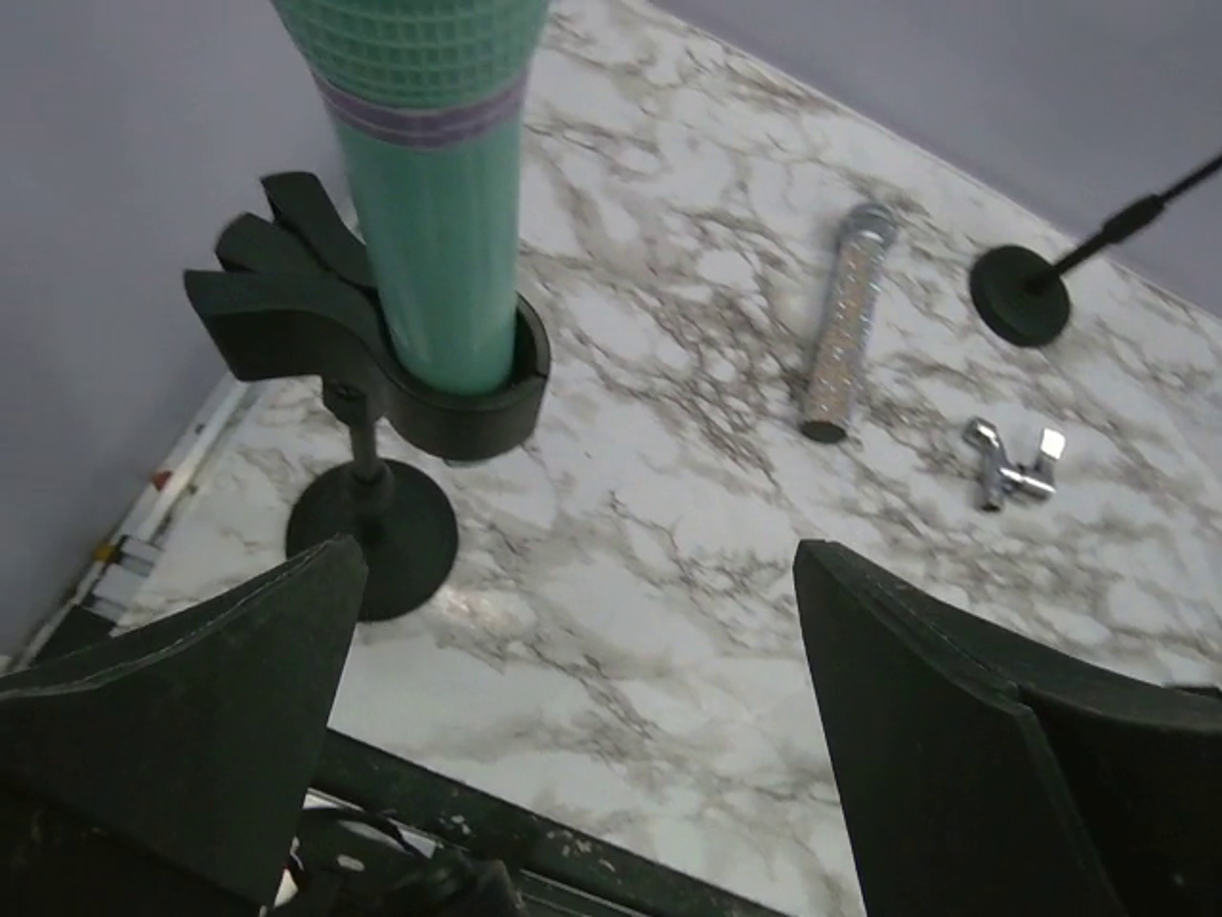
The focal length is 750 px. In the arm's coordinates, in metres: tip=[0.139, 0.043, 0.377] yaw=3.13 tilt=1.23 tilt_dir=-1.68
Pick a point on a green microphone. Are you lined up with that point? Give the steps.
Green microphone: pixel (422, 77)
Spot straight below the gripper: (460, 684)
Gap right in the picture ≈ -0.037 m
Gap up in the picture ≈ 0.056 m
Picture right, in the arm's axes = (cos(yaw), sin(yaw)) = (cos(3.13), sin(3.13)) = (-1.000, 0.012)
Picture up, in the arm's axes = (-sin(yaw), cos(yaw)) = (-0.012, -1.000)
Move = gap right × picture right + gap up × picture up = -0.037 × (-1.000, 0.012) + 0.056 × (-0.012, -1.000) = (0.036, -0.056) m
Target = tip + move = (0.139, 0.043) + (0.036, -0.056) = (0.175, -0.013) m
Distance to move = √(0.036² + (-0.056)²) = 0.067 m
Lined up (within 0.02 m)? 0.067 ≥ 0.02, so no
